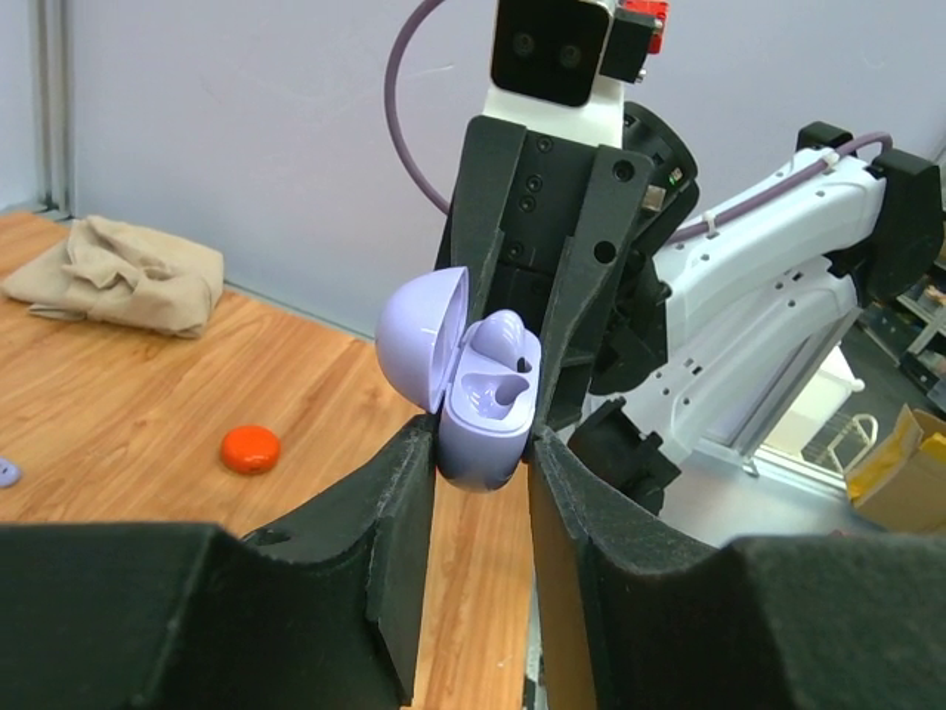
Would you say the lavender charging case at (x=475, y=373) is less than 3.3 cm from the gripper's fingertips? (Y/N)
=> Y
